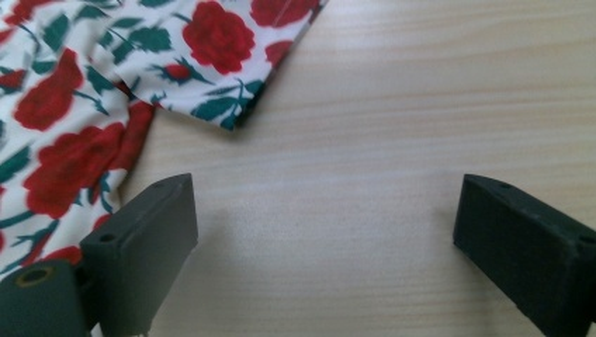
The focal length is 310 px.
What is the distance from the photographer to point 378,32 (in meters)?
0.142

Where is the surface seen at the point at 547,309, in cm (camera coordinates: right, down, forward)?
(4.9, 2.8, 6.0)

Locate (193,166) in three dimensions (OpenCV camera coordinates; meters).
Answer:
(-0.040, -0.001, 0.116)

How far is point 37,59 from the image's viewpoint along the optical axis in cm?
13.8

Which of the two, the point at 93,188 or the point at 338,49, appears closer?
the point at 93,188

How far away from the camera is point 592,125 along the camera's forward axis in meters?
0.116

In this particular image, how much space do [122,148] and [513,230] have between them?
0.408 ft

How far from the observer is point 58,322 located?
48 mm

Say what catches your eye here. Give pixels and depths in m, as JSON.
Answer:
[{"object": "sleeve", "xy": [232, 56], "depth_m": 0.135}]

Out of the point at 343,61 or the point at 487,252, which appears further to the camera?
the point at 343,61

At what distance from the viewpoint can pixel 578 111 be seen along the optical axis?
0.119 metres

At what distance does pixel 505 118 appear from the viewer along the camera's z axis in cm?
11.9

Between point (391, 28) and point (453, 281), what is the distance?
0.112 m

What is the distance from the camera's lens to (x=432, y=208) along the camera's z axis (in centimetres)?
10.5

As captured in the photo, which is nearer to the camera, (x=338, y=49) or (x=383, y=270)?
(x=383, y=270)

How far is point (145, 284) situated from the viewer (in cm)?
6.4

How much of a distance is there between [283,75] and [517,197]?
97mm

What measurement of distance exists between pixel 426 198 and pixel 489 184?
3.1 cm
